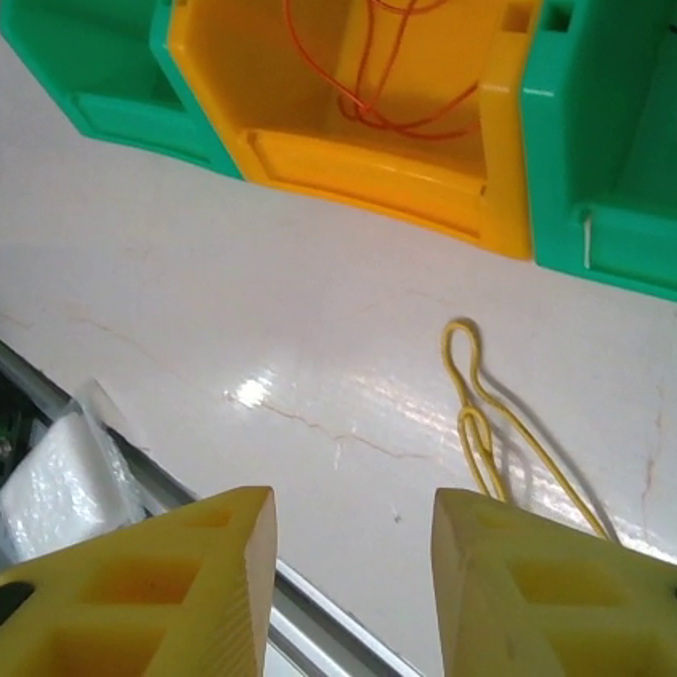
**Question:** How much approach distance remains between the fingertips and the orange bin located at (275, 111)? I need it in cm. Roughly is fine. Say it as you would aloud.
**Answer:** Seventeen centimetres

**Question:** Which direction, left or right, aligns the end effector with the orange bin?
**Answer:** Left

